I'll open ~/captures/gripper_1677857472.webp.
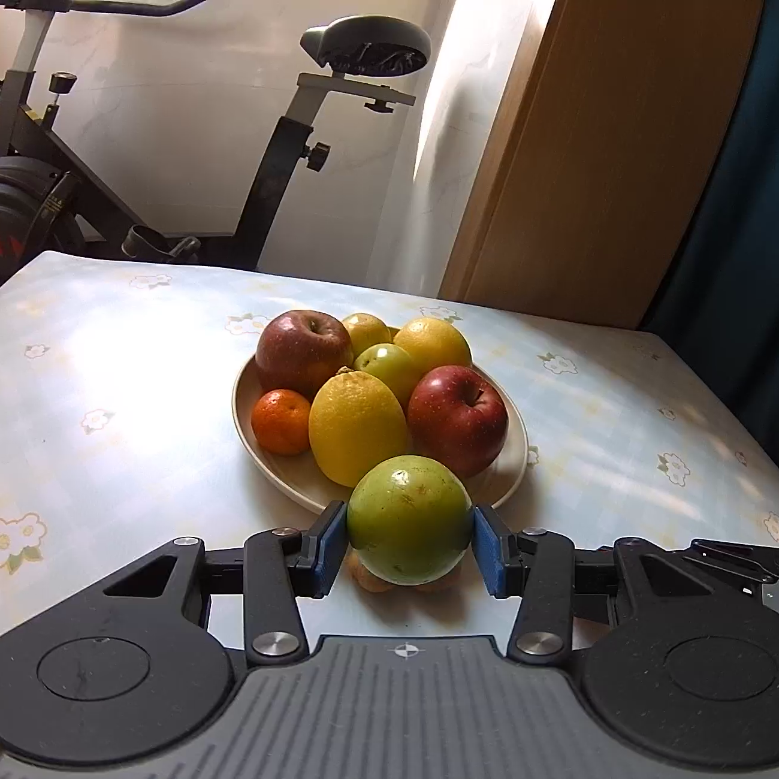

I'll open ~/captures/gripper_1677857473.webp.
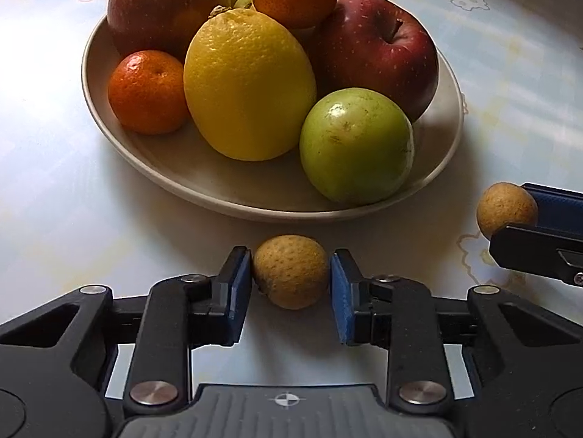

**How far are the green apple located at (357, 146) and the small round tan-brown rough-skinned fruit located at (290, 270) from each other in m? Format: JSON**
{"value_m": 0.049}

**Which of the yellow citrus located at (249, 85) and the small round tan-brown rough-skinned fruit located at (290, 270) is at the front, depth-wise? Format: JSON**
{"value": "small round tan-brown rough-skinned fruit"}

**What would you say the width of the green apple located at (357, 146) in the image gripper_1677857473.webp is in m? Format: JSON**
{"value_m": 0.044}

